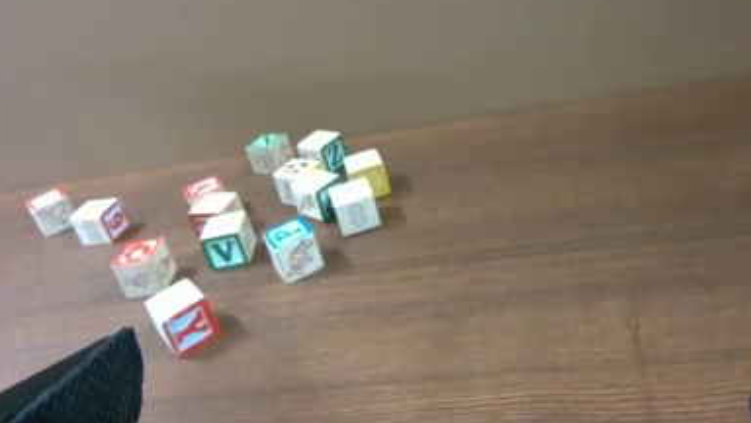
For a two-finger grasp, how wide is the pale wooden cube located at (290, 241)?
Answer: Close to 0.032m.
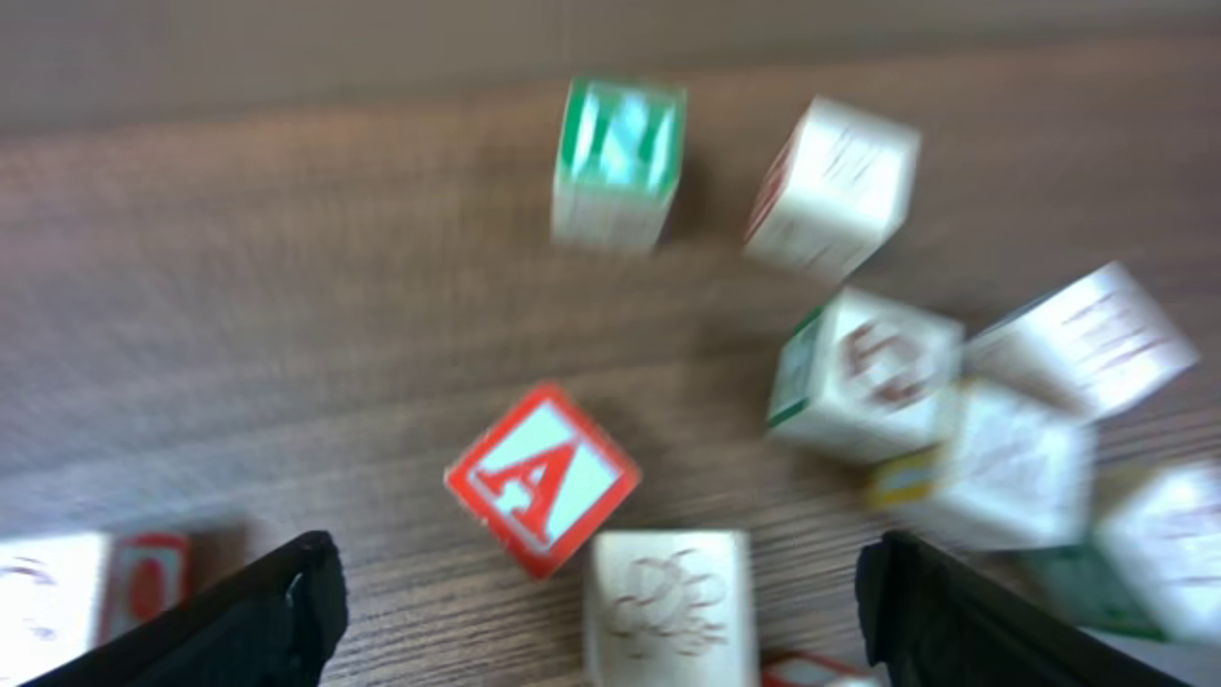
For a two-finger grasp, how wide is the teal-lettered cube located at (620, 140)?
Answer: Close to 0.031m.
